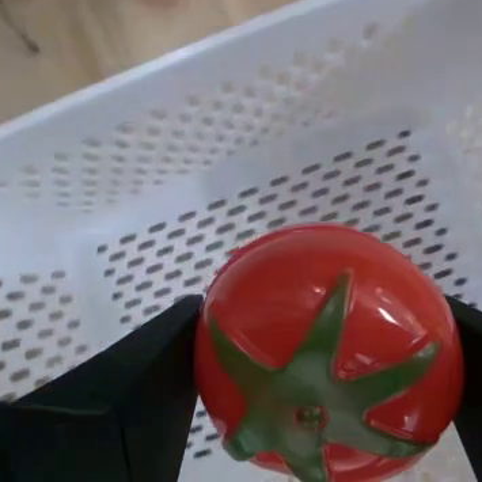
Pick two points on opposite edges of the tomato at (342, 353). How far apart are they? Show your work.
True size ≈ 5.0 cm
Edges: (196, 353), (460, 353)
Apparent size = 460 - 196 = 264 px
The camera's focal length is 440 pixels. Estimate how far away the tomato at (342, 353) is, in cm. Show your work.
Depth = focal length * true size / apparent size = 440 * 5.0 / 264 = 8.3 cm
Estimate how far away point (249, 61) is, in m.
0.12
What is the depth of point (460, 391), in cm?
8.4
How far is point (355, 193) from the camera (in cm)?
18.8
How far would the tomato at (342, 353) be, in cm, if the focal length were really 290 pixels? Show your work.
Depth = focal length * true size / apparent size = 290 * 5.0 / 264 = 5.5 cm
